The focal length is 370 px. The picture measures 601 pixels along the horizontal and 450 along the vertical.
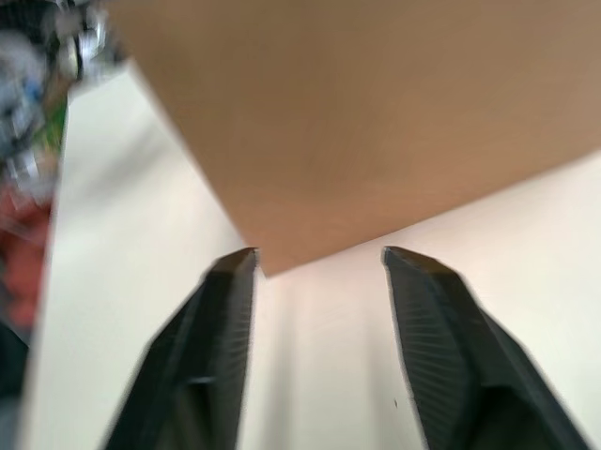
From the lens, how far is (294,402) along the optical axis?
0.15m

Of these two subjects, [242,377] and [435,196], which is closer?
[242,377]

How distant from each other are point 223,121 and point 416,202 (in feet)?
0.33

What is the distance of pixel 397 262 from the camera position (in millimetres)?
93

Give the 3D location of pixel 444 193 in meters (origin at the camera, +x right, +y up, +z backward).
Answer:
(0.071, 0.015, -0.175)

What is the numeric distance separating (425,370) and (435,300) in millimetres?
15

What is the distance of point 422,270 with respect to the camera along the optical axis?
7.8 cm

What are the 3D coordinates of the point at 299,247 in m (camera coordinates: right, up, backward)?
(0.002, -0.011, -0.177)

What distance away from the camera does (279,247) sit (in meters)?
0.17

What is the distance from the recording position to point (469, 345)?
6.2cm

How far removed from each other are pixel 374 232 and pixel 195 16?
122 mm

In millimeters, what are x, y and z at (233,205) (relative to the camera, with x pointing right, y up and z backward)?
(-24, 7, -145)

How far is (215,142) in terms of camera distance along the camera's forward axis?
0.12 meters

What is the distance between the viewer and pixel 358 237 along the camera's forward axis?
18.5 cm

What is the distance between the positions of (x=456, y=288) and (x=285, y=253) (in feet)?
0.36

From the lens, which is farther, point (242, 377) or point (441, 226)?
point (441, 226)

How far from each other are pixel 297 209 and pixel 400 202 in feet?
0.17

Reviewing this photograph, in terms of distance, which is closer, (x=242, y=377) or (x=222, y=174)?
(x=242, y=377)

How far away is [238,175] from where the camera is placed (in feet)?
0.44

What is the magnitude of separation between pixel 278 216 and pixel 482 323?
10.0 centimetres

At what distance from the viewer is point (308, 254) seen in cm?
18.8
